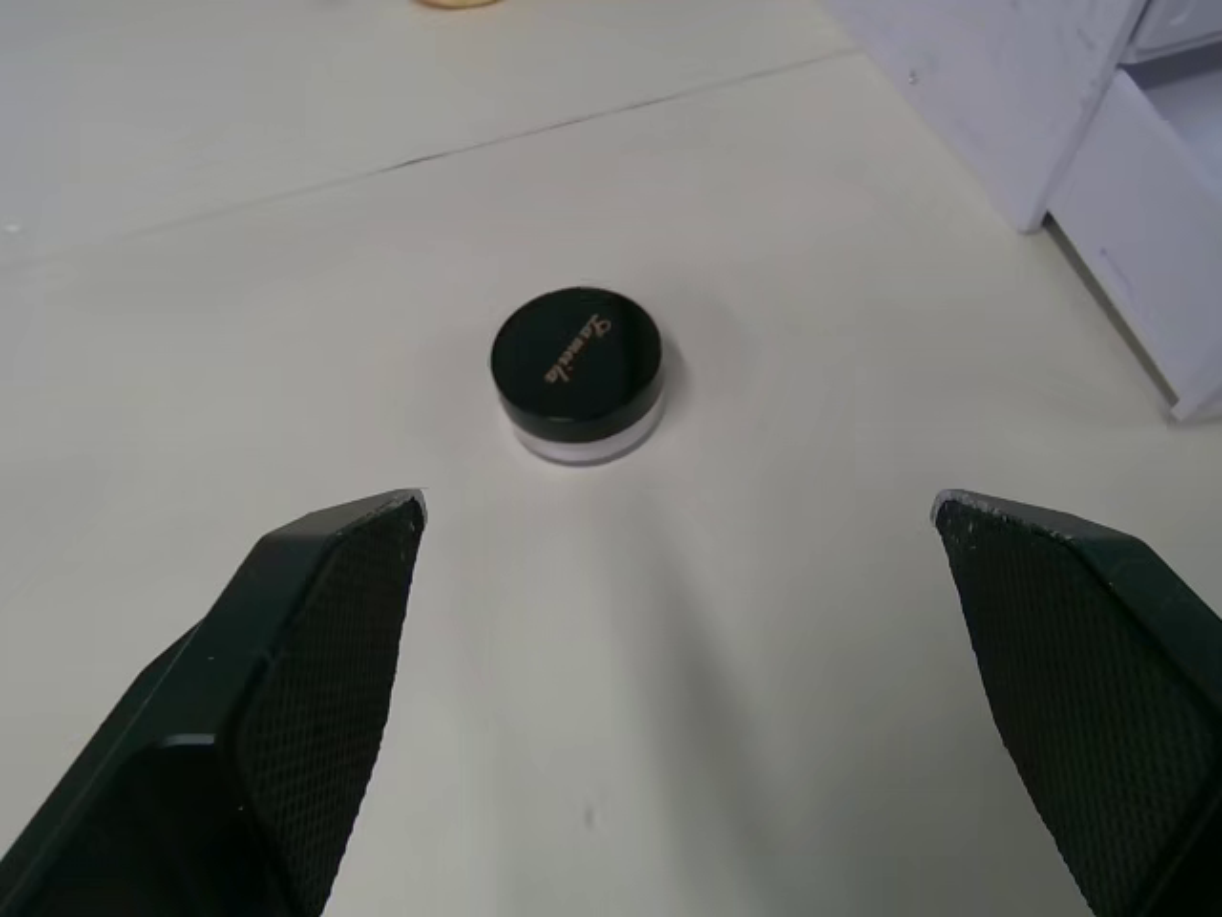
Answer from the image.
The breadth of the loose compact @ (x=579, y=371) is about 5.5 centimetres.
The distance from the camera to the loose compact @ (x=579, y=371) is 23.7 centimetres.
